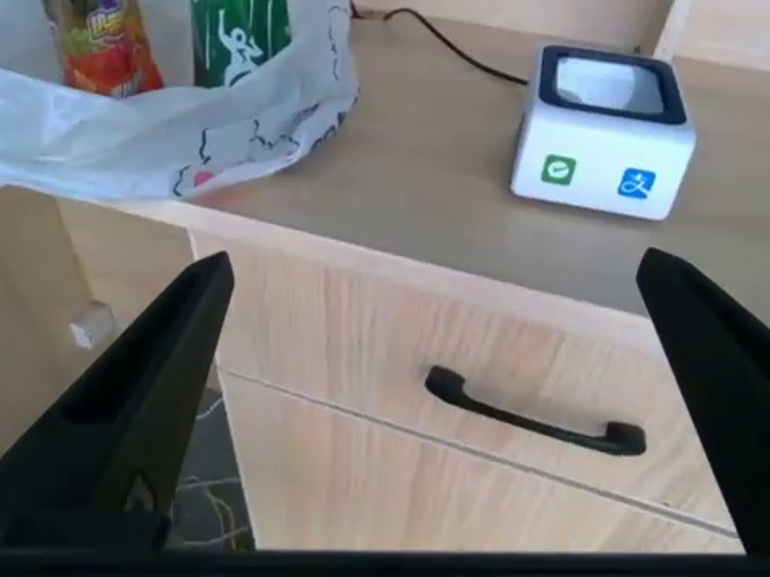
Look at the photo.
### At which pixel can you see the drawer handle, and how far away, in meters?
(533,420), 0.30 m

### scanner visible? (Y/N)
Y

